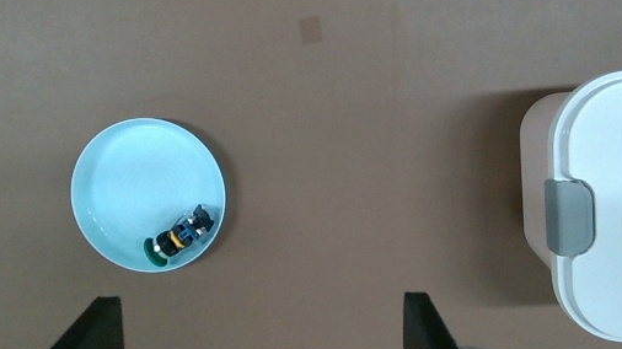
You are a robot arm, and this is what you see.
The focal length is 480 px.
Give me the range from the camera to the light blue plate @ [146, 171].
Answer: 571 millimetres
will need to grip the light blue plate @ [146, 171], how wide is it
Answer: 185 millimetres
